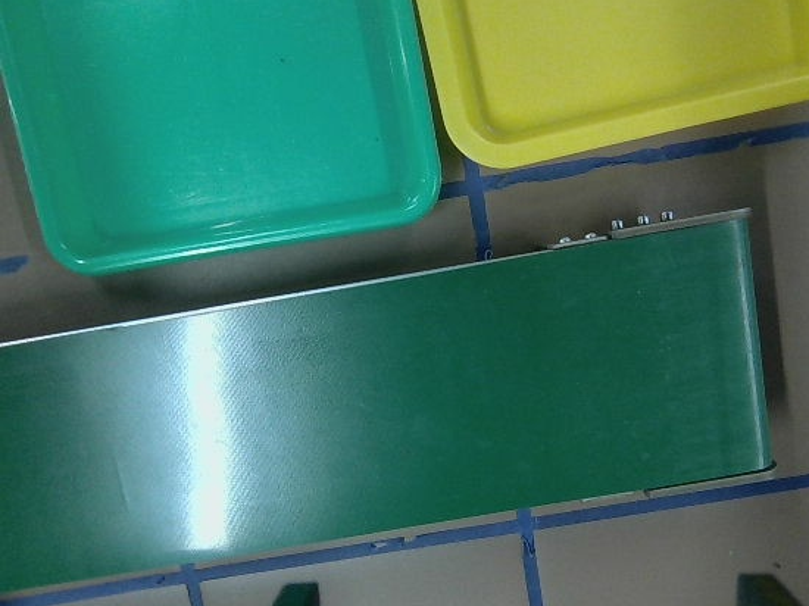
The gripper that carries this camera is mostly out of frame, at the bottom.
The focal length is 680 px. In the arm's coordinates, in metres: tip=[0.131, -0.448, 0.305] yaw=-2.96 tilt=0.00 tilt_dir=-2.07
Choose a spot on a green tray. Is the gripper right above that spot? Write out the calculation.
Green tray: pixel (200, 125)
Going straight down, the gripper lands at: (495, 401)
Offset right in the picture ≈ -0.182 m
Offset up in the picture ≈ 0.173 m
Picture right, in the arm's axes = (cos(yaw), sin(yaw)) = (cos(-2.96), sin(-2.96)) = (-0.984, -0.181)
Picture up, in the arm's axes = (-sin(yaw), cos(yaw)) = (0.181, -0.984)
Move = offset right * picture right + offset up * picture up = -0.182 * (-0.984, -0.181) + 0.173 * (0.181, -0.984) = (0.210, -0.137) m
Goal = tip + move = (0.131, -0.448) + (0.210, -0.137) = (0.341, -0.585) m
Distance to move = sqrt(0.210^2 + (-0.137)^2) = 0.251 m
Lined up (within 0.02 m)? 0.251 >= 0.02, so no
